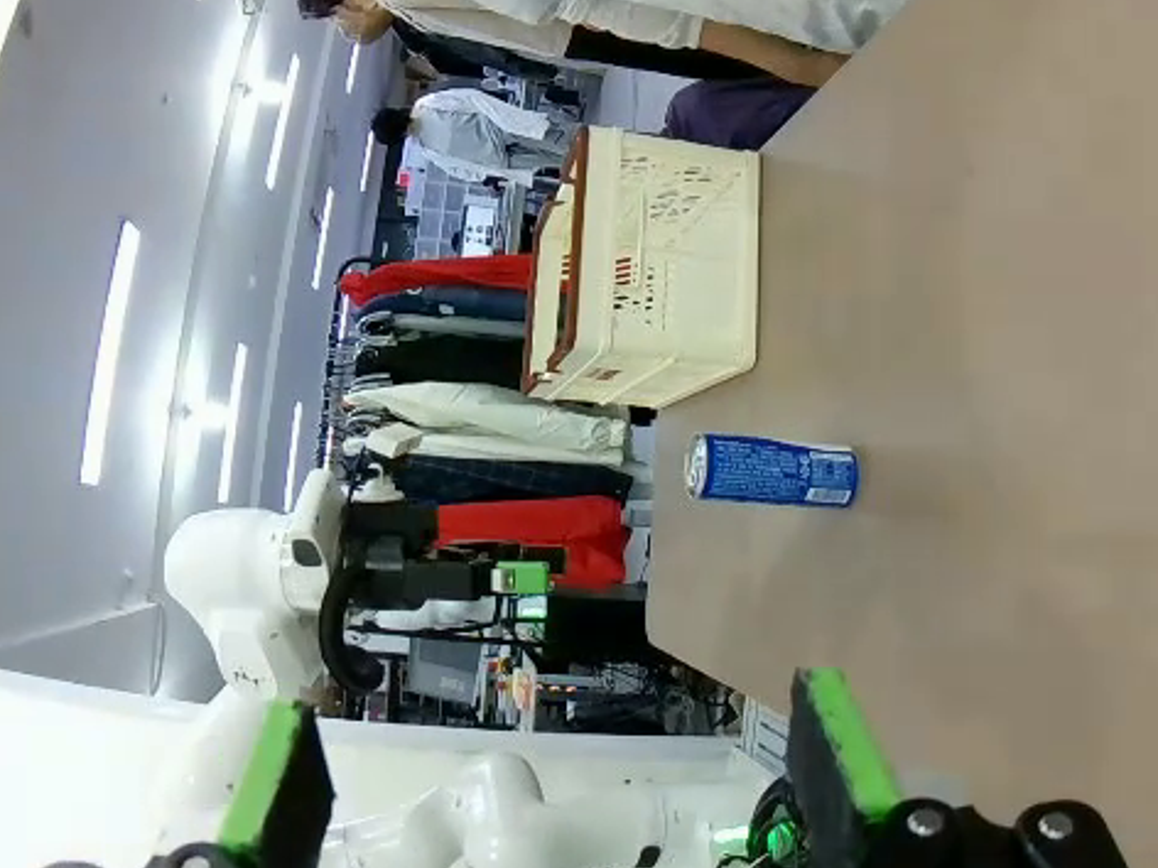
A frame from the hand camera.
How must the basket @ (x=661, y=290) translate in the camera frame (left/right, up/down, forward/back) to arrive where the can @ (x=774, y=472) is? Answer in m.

0.07 m to the right, 0.18 m down, 0.23 m back

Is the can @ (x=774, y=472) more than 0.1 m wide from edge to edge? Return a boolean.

false

